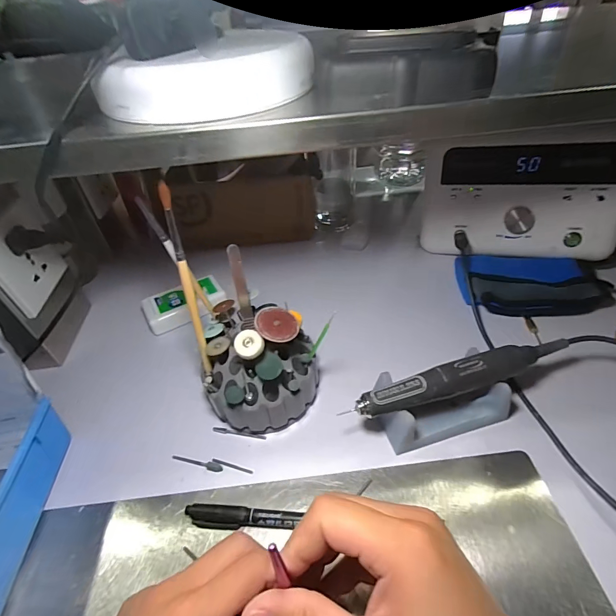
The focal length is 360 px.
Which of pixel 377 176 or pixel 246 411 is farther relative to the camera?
pixel 377 176

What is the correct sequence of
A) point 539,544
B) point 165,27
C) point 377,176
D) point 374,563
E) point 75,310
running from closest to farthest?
point 374,563 < point 165,27 < point 539,544 < point 75,310 < point 377,176

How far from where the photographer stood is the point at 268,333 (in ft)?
0.89

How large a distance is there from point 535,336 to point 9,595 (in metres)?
0.49

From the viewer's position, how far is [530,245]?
43.6cm

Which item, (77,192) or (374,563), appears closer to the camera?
(374,563)

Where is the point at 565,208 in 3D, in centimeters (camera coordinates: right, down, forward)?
(29.5, -11.4, 41.1)

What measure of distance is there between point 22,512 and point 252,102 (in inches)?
12.62

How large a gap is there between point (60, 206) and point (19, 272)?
0.472ft

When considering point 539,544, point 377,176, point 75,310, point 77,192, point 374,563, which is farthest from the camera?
point 377,176

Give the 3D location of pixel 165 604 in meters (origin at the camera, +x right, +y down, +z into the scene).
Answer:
(-0.073, 0.151, 0.183)

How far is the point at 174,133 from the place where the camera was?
198 millimetres

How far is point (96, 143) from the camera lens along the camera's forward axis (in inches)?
7.72

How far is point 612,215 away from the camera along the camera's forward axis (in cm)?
40.1

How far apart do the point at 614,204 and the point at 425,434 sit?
0.34 metres

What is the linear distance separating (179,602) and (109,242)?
1.522ft

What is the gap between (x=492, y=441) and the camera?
0.999ft

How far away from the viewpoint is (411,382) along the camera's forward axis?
0.29 m

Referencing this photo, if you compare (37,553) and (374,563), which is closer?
(374,563)

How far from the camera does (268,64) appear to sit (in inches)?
7.95

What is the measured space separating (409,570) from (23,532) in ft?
0.90

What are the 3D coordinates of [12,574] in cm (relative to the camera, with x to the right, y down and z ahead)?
(-20.3, 18.4, 24.6)

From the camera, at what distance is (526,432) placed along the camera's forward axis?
30.6 cm
